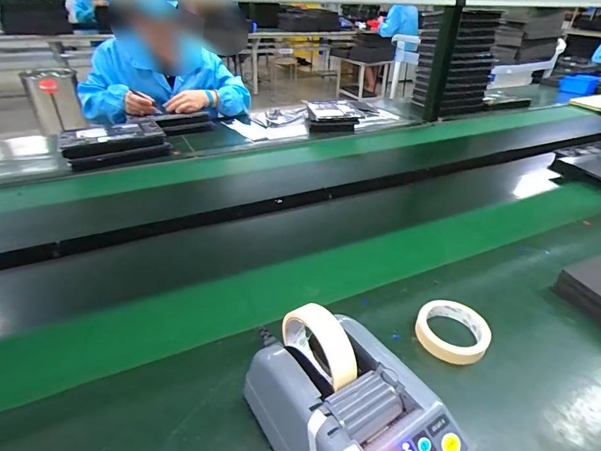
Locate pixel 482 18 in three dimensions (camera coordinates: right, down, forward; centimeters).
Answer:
(63.1, -71.6, 127.8)

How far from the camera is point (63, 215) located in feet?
2.79

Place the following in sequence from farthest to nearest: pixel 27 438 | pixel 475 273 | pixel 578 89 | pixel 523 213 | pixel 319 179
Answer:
1. pixel 578 89
2. pixel 319 179
3. pixel 523 213
4. pixel 475 273
5. pixel 27 438

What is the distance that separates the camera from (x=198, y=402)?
45.5 centimetres

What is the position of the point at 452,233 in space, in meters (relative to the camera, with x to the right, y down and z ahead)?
(0.321, 0.016, 0.782)

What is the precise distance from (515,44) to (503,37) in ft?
0.38

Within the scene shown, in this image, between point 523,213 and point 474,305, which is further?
point 523,213

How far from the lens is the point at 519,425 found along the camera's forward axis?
1.470 ft

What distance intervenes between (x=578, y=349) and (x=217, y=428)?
518 mm

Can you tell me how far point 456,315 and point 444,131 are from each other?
1.03 metres

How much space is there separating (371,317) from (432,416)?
26.1cm

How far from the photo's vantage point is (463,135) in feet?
4.77

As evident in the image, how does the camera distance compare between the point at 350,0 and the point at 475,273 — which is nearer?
the point at 350,0

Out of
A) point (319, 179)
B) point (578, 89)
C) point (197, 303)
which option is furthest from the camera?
point (578, 89)

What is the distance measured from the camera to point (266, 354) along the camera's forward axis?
36.8cm

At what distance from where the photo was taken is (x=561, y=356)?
1.739 ft

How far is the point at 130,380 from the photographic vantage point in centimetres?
46.5

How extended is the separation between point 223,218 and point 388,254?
1.142ft

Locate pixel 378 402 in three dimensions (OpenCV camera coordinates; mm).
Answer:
(68, 154, 322)

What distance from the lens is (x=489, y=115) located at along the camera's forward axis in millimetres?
1525

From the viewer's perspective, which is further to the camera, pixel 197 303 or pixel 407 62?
pixel 407 62

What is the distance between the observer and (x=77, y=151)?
0.93 m

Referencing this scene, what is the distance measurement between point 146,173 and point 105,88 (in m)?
0.41
